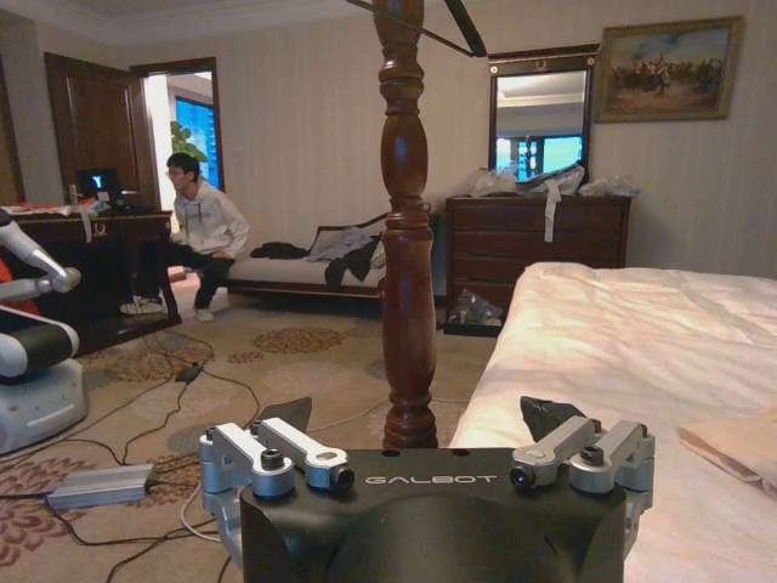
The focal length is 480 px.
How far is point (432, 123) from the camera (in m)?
3.722
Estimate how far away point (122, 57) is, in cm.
444.2
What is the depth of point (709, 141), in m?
3.216
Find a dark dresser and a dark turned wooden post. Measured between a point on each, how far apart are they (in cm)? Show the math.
Dark dresser: at (494, 231), depth ≈ 327.4 cm
Dark turned wooden post: at (408, 303), depth ≈ 82.6 cm
Gap across the image ≈ 83.5 cm
Depth gap = 327.4 - 82.6 = 244.8 cm
Straight-line distance = √(gap across the image² + depth gap²) = √(83.5² + 244.8²) = 258.6 cm
